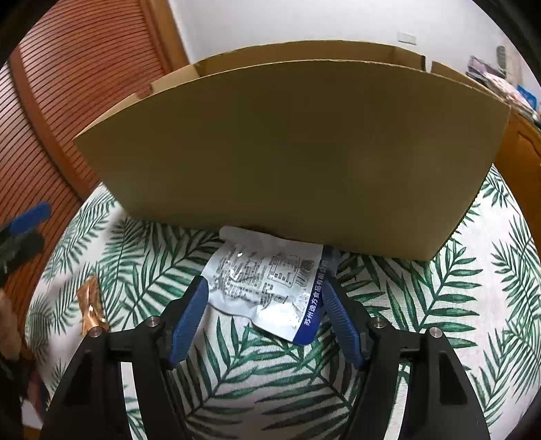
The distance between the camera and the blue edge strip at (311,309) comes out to 4.7 inches.
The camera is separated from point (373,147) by 3.0 inches.
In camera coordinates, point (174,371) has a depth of 4.2 inches.
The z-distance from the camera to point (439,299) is 4.1 inches.
